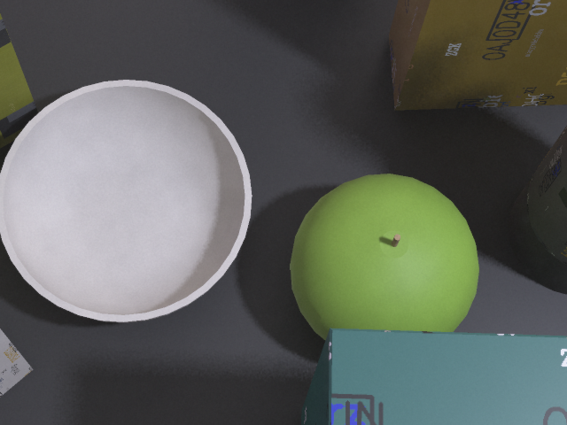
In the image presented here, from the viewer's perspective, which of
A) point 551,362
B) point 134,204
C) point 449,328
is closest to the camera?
point 551,362

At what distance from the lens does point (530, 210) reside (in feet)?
1.84

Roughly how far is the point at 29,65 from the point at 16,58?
0.270ft

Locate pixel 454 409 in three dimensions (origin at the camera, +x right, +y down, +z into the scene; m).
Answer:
(0.053, 0.061, 0.403)

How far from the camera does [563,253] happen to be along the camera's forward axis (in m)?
0.55

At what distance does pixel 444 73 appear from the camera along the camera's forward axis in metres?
0.58

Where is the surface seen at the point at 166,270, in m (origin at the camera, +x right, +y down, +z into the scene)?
(-0.053, 0.026, 0.588)

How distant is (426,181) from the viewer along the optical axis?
2.001 feet

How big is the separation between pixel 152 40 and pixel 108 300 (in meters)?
0.13

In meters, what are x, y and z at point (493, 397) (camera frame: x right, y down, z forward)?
(0.065, 0.058, 0.405)

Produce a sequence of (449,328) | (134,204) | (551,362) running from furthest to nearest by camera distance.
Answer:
(134,204)
(449,328)
(551,362)

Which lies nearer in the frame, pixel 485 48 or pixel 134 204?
pixel 485 48

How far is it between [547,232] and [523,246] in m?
0.04

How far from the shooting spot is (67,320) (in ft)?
1.92

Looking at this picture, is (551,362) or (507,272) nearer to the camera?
(551,362)

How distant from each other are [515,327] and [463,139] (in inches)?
3.65

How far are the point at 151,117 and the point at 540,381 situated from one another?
25.5 cm

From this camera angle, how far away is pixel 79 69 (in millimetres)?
620

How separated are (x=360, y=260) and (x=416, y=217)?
0.03 metres

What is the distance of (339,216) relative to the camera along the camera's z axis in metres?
0.53

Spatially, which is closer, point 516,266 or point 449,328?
point 449,328

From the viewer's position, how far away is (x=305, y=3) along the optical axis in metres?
0.64

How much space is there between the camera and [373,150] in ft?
2.01
